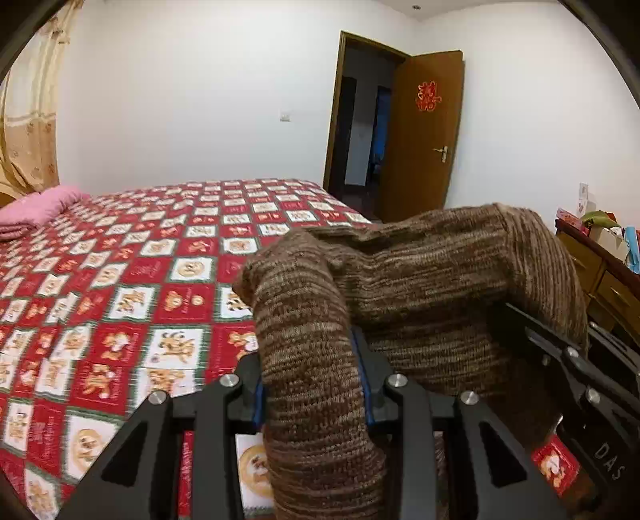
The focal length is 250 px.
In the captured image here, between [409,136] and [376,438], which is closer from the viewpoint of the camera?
[376,438]

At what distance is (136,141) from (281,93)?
1.31 metres

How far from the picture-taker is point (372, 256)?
5.49 inches

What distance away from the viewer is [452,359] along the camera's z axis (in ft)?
0.33

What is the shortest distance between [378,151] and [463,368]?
452.7cm

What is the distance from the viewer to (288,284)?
0.301 ft

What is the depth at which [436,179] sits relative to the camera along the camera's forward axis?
6.442 ft

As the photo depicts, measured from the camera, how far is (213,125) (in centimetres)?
164.8

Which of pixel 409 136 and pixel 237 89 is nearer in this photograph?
pixel 237 89

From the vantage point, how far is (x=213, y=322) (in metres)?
0.32

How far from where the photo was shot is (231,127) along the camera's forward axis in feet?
5.66

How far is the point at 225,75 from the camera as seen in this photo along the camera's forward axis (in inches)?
56.89

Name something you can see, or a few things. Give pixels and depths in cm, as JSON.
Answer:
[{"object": "sweater", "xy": [312, 380], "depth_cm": 7.4}]

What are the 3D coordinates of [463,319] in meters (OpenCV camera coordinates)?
(0.075, 0.024, 0.105)

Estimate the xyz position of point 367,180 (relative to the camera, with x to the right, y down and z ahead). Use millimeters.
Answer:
(997, -1684, 4203)

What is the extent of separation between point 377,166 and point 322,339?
14.866 feet

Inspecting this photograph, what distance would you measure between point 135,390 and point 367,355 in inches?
10.38
